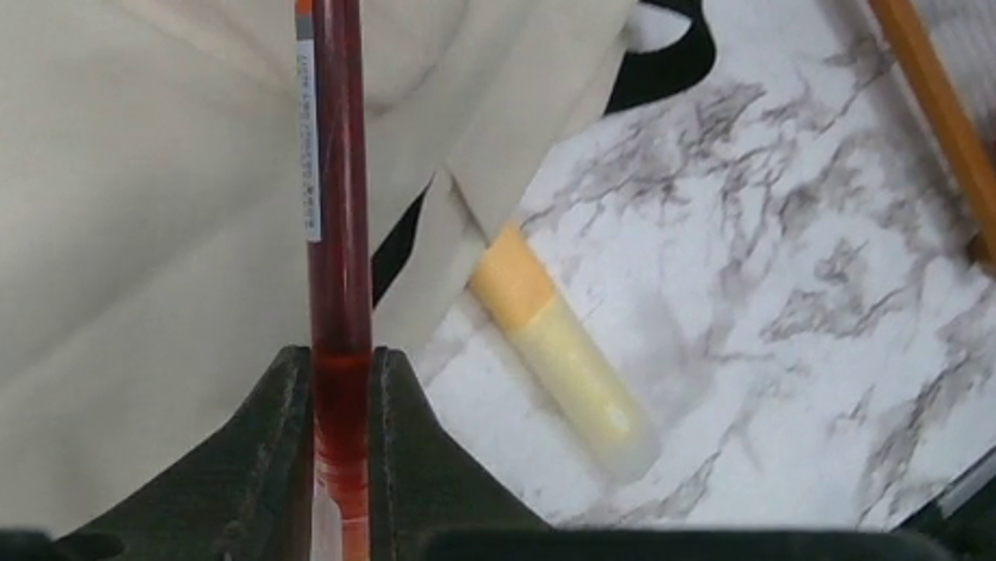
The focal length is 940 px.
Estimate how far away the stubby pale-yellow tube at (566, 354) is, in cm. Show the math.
Physical size ≈ 2.4 cm
Opposite edges: (532, 378), (591, 338)
Size in the image = √((591 - 532)² + (378 - 338)²) = 71 px
Distance = focal length × physical size / size in the image = 940 × 2.4 / 71 = 31.8 cm
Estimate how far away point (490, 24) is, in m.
0.231
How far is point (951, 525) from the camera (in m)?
0.432
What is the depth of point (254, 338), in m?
0.231
